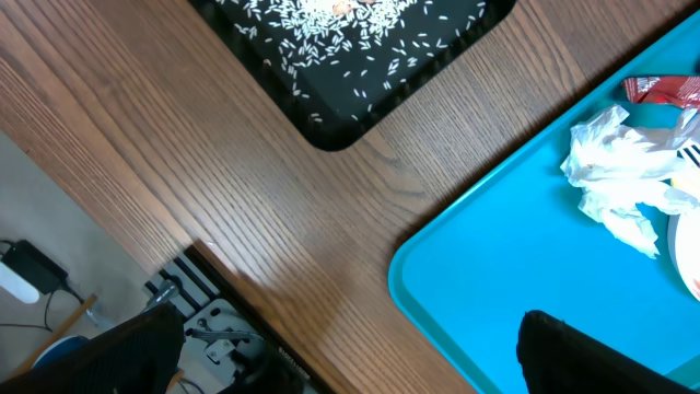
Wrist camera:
Need the left-right offset of the small red wrapper wrt the fingertips.
That's 258 millimetres to the right.
Estimate how far the black tray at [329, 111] sits to the left or right of the gripper tips.
About 18 millimetres to the left, I think.
Is the black tray beyond where the jaws end up after a 100 millimetres advance along their pointing direction?
yes
